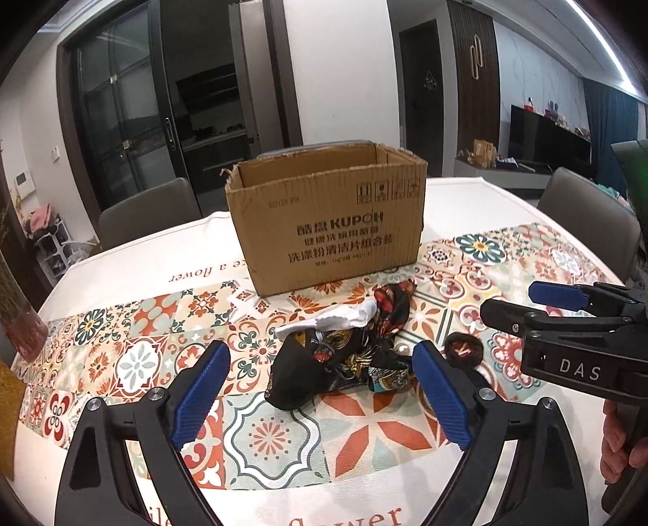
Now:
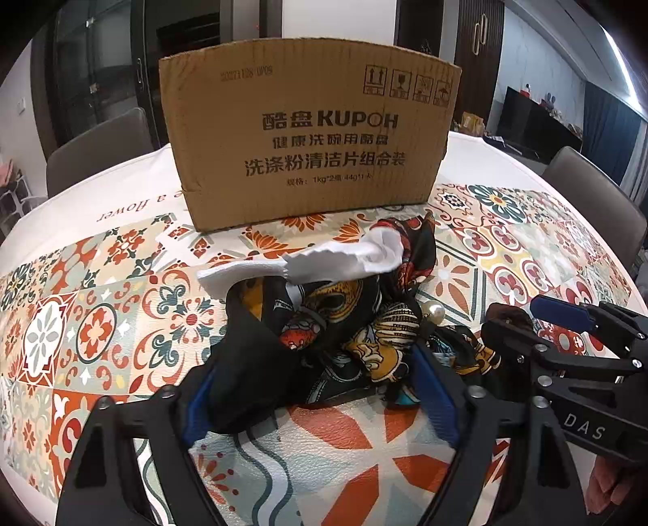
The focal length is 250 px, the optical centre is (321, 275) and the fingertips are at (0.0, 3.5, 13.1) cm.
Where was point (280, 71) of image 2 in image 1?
[304, 199]
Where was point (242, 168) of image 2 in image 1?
[287, 258]
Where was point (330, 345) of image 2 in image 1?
[338, 361]
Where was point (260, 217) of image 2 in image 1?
[300, 285]
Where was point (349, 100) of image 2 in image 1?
[348, 210]
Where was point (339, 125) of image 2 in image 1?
[345, 226]
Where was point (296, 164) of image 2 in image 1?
[320, 253]
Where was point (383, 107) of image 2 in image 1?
[372, 209]
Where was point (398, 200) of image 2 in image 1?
[393, 265]
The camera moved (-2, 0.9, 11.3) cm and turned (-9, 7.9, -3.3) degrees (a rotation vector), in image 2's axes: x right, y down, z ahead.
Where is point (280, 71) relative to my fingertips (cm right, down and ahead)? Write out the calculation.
Same point in image 1: (304, 199)
Lens distortion: too large to triangulate
Estimated depth ~ 11.5 cm
Right of the camera ~ -2.5 cm
Down from the camera ~ -12.6 cm
From the fingertips = (right, down, depth) - fingertips = (-2.5, -12.6, 11.5) - (0.0, 3.5, 13.1) = (-2.5, -16.1, -1.6) cm
Between the fingers? no
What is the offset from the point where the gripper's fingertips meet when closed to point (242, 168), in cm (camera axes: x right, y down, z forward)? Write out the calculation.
Same point in image 1: (287, 258)
Lens distortion: too large to triangulate
Estimated depth ~ 16.1 cm
Right of the camera ~ -5.6 cm
Down from the camera ~ -7.7 cm
From the fingertips = (right, down, depth) - fingertips = (-5.6, -7.7, 16.1) - (0.0, 3.5, 13.1) = (-5.6, -11.2, 3.0) cm
Between the fingers? no
